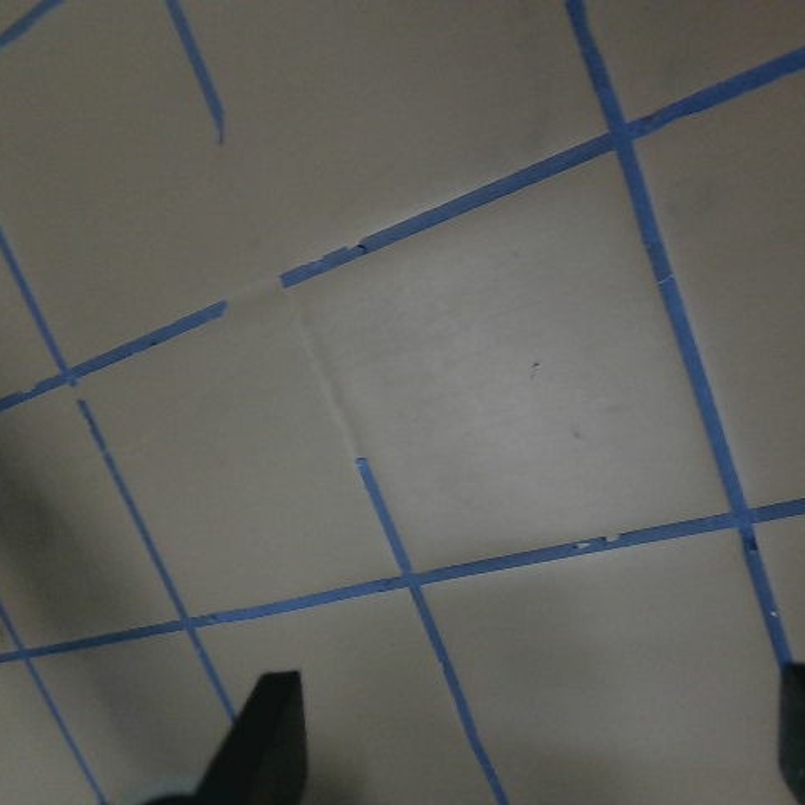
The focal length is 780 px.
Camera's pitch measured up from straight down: 33°
